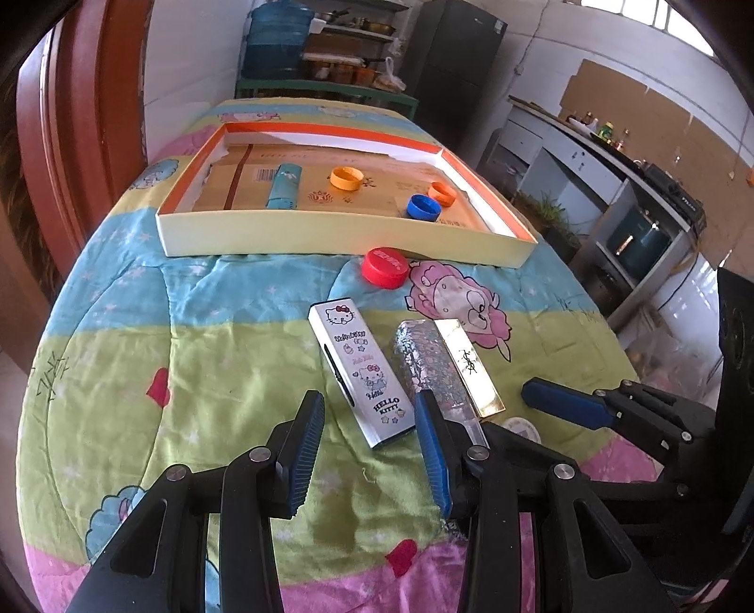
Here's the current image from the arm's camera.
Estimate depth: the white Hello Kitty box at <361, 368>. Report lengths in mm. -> 134 millimeters
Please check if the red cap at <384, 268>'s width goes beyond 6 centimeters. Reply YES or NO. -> NO
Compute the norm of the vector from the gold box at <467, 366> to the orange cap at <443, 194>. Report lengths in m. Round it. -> 0.22 meters
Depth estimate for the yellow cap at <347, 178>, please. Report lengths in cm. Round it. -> 26 centimeters
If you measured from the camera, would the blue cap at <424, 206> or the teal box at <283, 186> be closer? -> the teal box
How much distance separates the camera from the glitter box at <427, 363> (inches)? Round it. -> 5 inches
